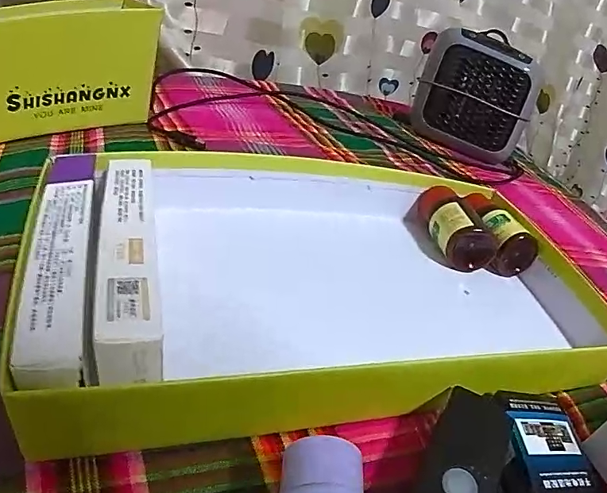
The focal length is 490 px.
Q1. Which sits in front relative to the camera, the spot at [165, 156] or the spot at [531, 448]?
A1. the spot at [531, 448]

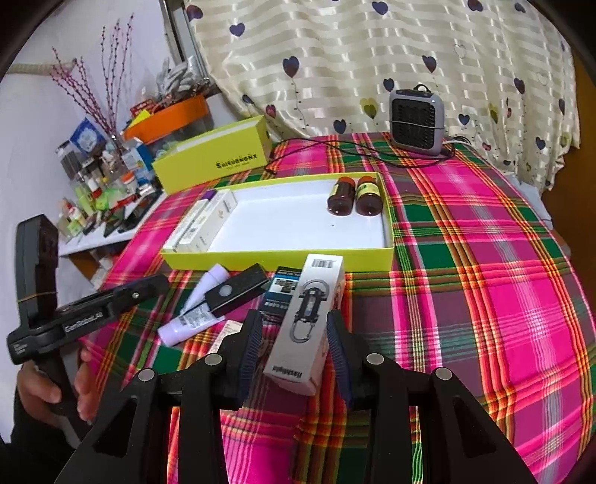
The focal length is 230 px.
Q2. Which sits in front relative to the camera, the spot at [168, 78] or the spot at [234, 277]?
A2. the spot at [234, 277]

